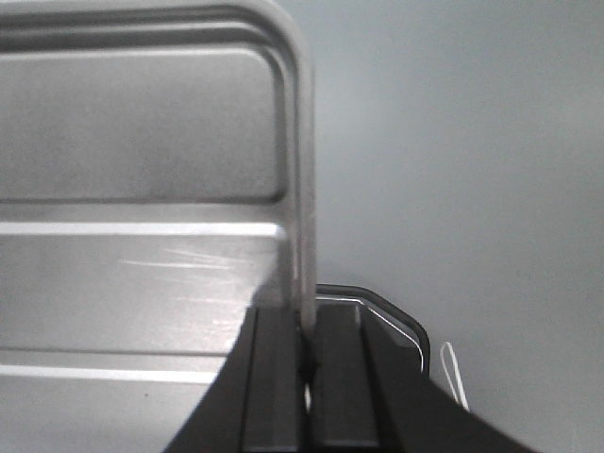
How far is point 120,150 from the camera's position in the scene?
0.118 metres

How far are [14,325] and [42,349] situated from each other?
1.1 cm

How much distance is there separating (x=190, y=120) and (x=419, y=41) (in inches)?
39.76

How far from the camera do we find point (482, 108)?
1001 millimetres

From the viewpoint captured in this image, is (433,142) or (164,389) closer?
(164,389)

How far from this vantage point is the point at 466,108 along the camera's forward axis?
100.1 centimetres

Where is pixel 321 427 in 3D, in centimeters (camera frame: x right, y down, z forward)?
(0.3, 3.7, 8.0)

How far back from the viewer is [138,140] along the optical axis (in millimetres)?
117

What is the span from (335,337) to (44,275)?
8.5 cm

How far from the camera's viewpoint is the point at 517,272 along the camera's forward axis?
958 millimetres

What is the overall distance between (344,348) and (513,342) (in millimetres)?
959

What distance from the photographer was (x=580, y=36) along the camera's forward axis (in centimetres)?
103.2

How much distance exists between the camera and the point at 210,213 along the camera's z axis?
121mm

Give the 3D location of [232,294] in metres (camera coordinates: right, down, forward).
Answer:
(-0.019, 0.023, 0.127)

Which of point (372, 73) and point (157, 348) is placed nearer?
point (157, 348)

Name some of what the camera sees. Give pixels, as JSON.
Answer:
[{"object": "thin white cord", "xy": [452, 362]}]

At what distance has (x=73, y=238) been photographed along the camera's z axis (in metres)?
0.126

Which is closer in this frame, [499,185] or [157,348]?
[157,348]
